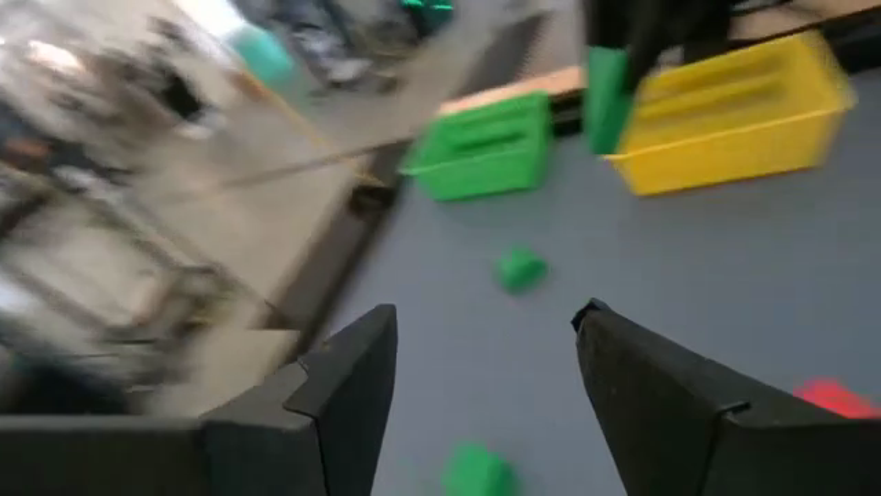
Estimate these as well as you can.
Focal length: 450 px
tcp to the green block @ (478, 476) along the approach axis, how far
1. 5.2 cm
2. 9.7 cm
2
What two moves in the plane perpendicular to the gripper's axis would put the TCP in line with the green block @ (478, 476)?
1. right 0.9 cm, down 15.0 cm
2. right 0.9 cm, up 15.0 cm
1
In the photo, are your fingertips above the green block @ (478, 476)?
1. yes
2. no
1
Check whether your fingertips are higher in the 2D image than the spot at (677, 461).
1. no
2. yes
2
